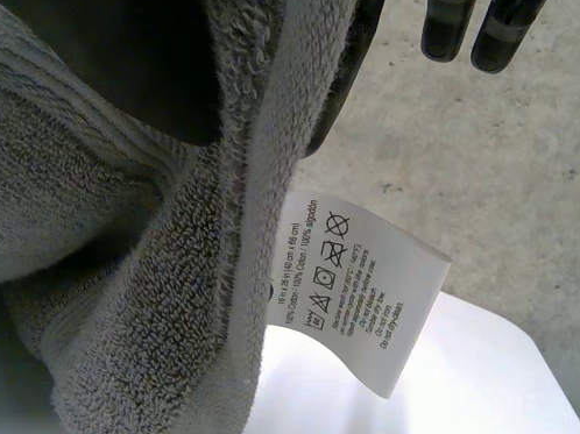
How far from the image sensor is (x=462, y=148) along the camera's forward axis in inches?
23.40

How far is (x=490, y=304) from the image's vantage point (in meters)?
0.623

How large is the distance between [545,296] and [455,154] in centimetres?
22.3

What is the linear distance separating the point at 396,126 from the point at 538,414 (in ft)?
1.208

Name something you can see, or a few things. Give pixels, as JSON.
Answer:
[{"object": "white care label", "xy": [360, 289]}]

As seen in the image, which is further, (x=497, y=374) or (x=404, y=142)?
(x=404, y=142)

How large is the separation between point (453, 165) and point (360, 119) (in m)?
0.138

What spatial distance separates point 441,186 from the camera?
0.610 m

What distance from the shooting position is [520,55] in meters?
0.556

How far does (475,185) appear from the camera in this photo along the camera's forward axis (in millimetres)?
599

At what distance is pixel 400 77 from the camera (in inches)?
23.50

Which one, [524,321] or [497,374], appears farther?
[524,321]

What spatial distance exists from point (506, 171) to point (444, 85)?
0.138 meters

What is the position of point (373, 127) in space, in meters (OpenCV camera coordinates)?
(0.113, -0.122, 0.618)

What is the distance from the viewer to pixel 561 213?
57.9 centimetres

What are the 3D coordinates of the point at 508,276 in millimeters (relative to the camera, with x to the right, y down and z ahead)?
(292, 79, 611)

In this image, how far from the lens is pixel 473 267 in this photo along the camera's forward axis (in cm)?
62.0
